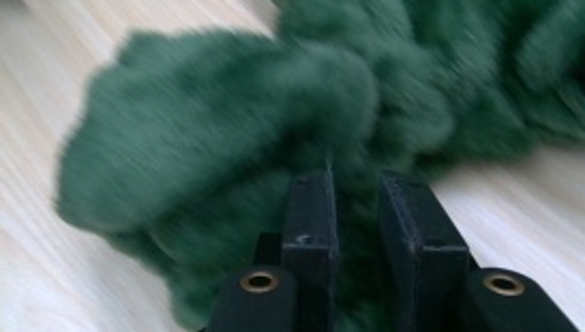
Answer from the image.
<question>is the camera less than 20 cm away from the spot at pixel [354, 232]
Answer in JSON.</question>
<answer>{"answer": true}</answer>
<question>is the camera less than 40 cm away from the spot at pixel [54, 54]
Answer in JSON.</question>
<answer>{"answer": true}</answer>
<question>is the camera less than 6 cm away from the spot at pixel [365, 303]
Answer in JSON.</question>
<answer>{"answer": false}</answer>
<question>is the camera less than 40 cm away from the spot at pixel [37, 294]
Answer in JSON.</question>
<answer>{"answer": true}</answer>
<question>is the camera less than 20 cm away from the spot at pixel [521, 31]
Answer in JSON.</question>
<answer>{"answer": true}</answer>
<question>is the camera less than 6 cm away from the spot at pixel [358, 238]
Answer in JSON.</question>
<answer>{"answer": false}</answer>
